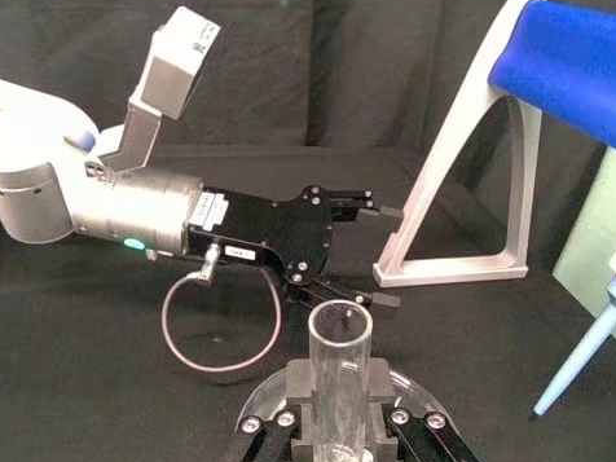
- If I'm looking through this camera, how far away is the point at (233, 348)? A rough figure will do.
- 42 cm
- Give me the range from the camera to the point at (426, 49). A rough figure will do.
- 75 cm
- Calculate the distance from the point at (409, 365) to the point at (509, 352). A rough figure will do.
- 9 cm
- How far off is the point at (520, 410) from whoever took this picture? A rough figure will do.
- 40 cm
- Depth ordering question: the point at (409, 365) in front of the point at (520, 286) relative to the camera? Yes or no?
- yes
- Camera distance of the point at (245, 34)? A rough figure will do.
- 71 cm
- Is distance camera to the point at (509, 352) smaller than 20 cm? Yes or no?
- no
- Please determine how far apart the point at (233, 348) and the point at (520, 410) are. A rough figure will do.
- 23 cm
